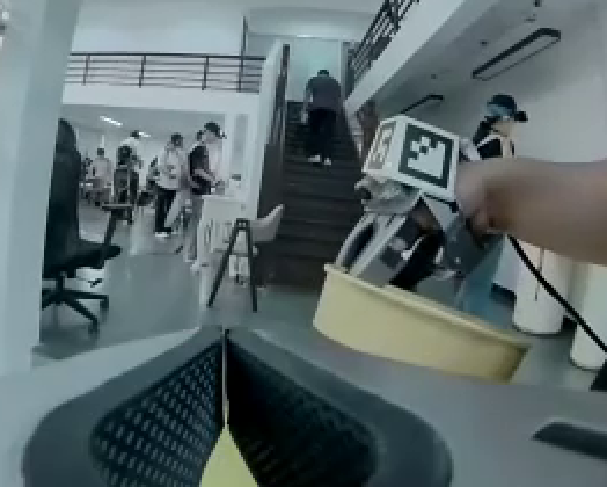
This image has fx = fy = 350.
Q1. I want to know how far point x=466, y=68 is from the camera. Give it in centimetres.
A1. Roughly 397.6 centimetres

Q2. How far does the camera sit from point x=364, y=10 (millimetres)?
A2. Roughly 6615 millimetres

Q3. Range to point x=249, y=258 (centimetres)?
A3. Roughly 266.6 centimetres

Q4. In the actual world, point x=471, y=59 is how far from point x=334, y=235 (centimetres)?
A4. Roughly 263.1 centimetres

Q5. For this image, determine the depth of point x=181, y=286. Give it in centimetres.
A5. Roughly 298.4 centimetres

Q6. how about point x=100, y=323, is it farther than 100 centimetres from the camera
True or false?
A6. True

